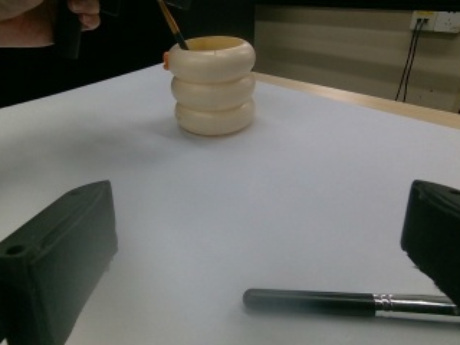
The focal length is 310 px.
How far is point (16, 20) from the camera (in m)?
0.285
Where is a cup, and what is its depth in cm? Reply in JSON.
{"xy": [213, 81], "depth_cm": 33.6}
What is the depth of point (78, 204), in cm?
7.3
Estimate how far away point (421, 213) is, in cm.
8.2
